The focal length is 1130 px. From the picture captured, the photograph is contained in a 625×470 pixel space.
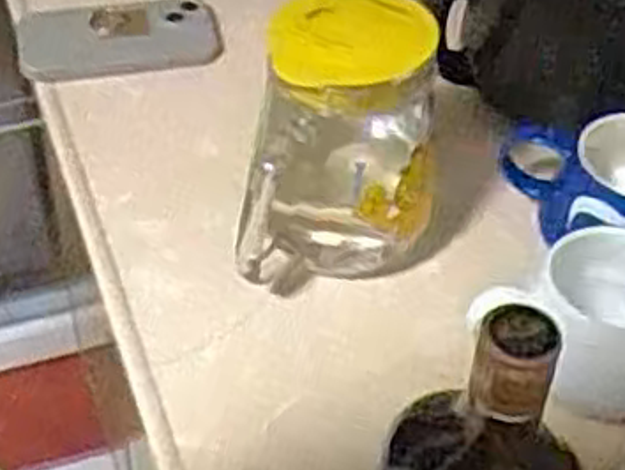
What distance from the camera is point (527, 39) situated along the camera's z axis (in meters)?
0.91

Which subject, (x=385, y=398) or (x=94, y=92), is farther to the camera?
(x=94, y=92)

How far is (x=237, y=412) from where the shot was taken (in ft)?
2.15

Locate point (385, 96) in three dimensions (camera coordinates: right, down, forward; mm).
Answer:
(39, -74, 604)

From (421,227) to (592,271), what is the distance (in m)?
0.10

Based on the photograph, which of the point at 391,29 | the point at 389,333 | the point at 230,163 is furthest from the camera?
the point at 230,163

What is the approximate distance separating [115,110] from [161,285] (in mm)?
182

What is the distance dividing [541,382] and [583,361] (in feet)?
0.63

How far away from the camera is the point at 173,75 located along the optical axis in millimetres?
852

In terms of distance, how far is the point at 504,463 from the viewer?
47.7 cm

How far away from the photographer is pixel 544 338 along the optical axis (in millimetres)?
428

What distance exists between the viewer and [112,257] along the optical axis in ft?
2.39

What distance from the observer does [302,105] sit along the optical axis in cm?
62.0

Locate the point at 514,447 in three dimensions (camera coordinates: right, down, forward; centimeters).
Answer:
(8.0, 8.5, 47.1)

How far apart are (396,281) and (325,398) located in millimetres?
101

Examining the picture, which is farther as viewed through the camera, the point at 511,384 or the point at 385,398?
the point at 385,398

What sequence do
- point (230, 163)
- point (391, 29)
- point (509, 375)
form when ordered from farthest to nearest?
point (230, 163) → point (391, 29) → point (509, 375)

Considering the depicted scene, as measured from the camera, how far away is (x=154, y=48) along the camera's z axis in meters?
0.88

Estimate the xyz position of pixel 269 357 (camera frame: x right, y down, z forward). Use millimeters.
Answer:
(-26, 74, 686)

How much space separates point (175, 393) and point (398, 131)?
0.21 m

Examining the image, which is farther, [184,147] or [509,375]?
[184,147]

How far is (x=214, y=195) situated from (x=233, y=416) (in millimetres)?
185

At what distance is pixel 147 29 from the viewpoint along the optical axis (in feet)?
2.87
